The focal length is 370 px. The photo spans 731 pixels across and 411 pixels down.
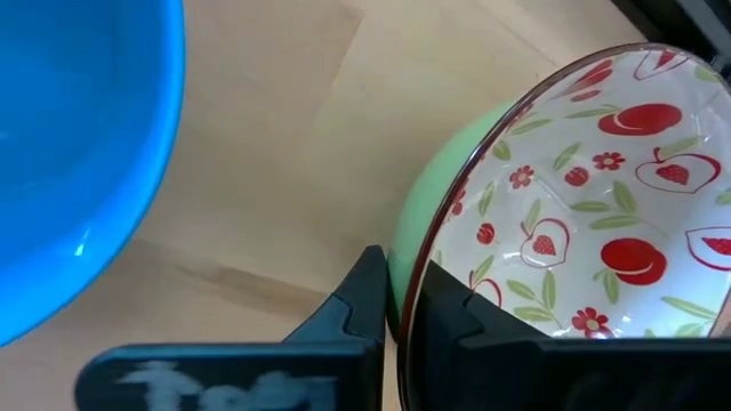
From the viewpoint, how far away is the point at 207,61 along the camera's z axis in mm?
99

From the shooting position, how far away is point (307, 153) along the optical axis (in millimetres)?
115

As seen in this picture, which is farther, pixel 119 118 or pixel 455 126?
pixel 455 126

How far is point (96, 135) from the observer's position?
9.4 centimetres

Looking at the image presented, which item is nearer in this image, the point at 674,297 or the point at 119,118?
the point at 119,118

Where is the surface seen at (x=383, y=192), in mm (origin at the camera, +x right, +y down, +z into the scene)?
(7, -4, 128)

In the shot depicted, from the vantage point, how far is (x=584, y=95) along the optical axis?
10.9 centimetres

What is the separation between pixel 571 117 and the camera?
0.380ft

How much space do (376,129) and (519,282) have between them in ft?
0.26

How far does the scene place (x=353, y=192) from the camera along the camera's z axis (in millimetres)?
124

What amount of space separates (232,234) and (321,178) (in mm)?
33

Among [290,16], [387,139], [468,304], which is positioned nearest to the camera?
[468,304]

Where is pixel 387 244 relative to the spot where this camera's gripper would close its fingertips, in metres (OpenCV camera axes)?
(-0.002, -0.004, 0.026)

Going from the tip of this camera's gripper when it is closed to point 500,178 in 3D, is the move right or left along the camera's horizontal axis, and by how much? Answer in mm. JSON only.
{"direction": "right", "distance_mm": 37}

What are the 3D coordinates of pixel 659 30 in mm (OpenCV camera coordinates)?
(118, -69, 147)

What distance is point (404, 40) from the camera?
114 mm

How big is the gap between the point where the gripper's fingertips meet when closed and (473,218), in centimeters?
3.7

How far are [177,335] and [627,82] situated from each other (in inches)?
6.16

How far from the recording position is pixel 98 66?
9.1 cm

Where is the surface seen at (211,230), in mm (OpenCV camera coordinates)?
(-46, 8, 113)

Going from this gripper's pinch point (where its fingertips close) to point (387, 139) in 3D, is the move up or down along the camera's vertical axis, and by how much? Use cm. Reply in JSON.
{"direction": "up", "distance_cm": 4.0}

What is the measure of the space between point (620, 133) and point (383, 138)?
0.08 m

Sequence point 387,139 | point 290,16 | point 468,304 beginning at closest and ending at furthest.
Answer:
1. point 468,304
2. point 290,16
3. point 387,139

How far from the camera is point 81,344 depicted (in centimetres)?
11.0

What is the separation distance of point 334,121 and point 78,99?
0.216ft
